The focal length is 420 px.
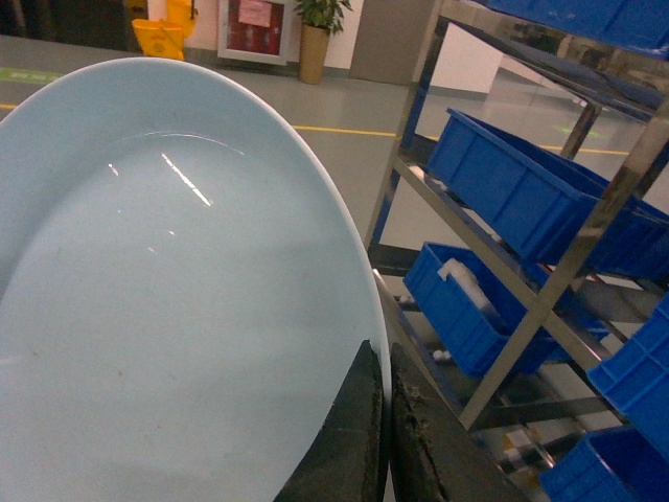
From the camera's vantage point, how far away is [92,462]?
5.07 inches

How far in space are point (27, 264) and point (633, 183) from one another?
75.9 centimetres

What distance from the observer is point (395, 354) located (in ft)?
0.29

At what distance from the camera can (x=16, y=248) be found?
150 millimetres

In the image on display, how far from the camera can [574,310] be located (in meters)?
0.83

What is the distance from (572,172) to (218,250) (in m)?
1.27

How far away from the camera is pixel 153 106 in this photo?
128mm

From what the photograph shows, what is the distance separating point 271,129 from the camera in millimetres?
106

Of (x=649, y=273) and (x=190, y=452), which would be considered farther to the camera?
(x=649, y=273)

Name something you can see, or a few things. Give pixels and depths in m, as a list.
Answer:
- shelf (560, 272): 0.748 m
- pale blue tray (177, 294): 0.129 m

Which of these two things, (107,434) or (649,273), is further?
(649,273)

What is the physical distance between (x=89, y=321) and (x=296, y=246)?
0.08 meters

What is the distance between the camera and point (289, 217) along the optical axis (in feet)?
0.37

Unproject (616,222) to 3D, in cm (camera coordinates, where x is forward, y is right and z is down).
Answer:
(68.2, 45.2, -6.3)

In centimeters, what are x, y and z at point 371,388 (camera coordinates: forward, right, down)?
(7.9, 0.6, 2.4)

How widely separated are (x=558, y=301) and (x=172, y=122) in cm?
78.9

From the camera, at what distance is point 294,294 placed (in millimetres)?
114
